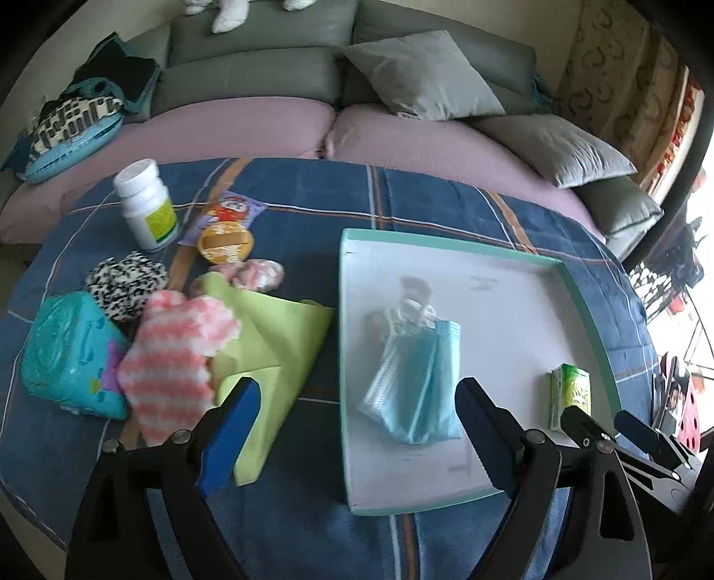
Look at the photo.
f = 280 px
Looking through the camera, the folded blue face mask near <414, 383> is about 18.1 cm away.
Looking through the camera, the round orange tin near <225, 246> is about 23.0 cm away.
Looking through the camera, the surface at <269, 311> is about 18.9 cm away.
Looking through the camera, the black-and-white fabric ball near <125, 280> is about 16.9 cm away.
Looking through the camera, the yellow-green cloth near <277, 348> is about 18.5 cm away.
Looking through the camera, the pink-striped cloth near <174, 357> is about 13.1 cm away.
